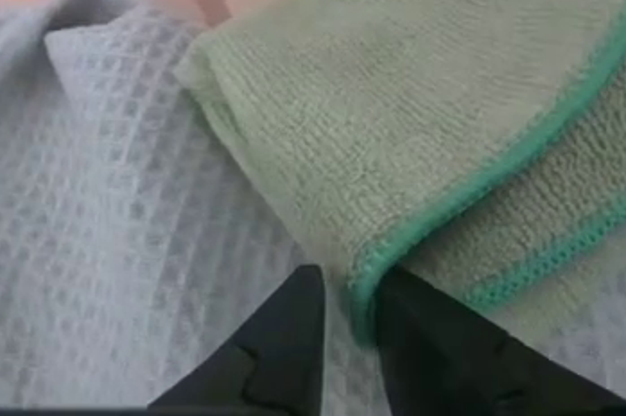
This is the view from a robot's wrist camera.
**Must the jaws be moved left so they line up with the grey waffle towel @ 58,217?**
yes

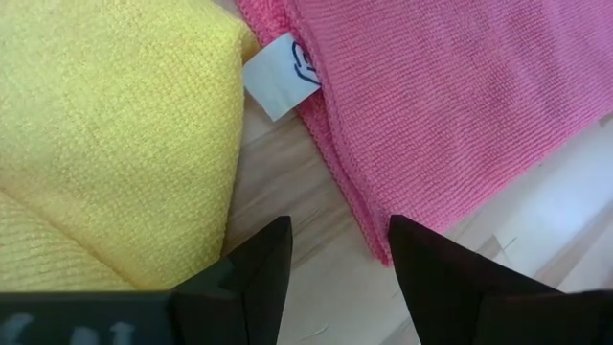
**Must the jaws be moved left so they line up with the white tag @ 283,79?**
yes

